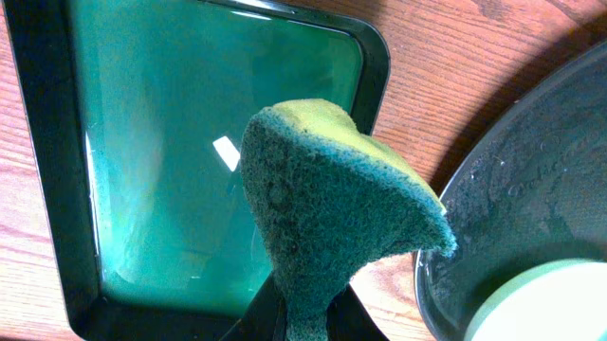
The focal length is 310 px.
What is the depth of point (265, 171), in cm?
7.3
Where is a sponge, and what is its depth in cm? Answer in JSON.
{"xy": [346, 208], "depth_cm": 6.7}
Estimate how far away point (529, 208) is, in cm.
25.1
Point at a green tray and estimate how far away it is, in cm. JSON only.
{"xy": [150, 75], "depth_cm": 19.2}
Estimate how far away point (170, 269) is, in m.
0.260
